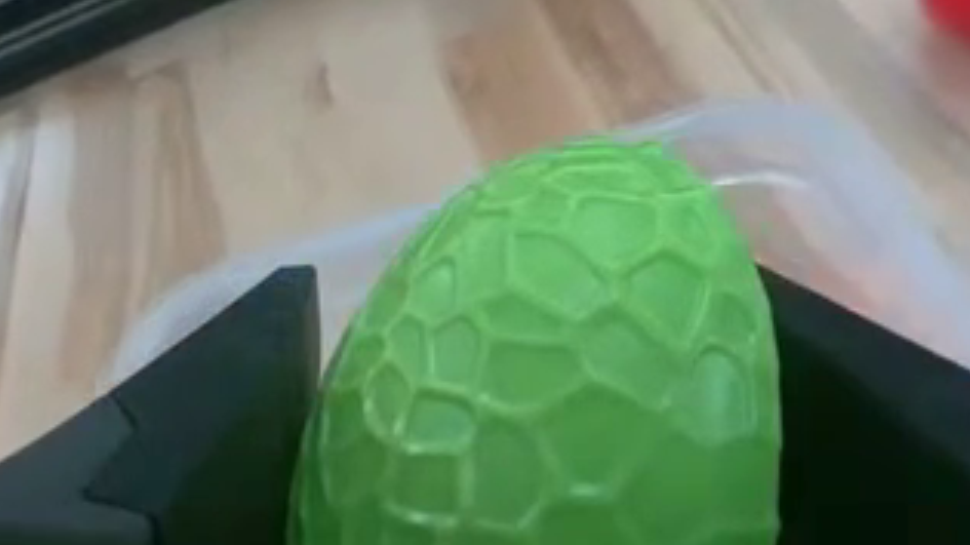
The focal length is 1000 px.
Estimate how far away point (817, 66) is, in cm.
31.5
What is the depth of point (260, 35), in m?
0.439
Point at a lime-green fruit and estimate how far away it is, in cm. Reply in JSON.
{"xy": [534, 491], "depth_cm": 7.0}
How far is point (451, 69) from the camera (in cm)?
37.7
